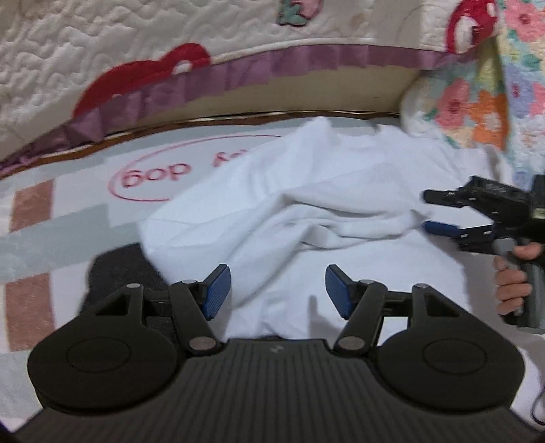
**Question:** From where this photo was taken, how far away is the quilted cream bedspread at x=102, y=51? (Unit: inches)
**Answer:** 7.8 inches.

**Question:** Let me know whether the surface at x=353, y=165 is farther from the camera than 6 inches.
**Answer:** Yes.

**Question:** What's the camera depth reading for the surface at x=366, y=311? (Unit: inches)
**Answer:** 3.0 inches.

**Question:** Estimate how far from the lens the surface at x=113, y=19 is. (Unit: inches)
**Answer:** 7.0 inches.

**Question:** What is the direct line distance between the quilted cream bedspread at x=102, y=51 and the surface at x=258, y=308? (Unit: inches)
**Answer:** 12.4 inches.

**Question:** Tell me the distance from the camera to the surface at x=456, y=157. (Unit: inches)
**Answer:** 19.8 inches.

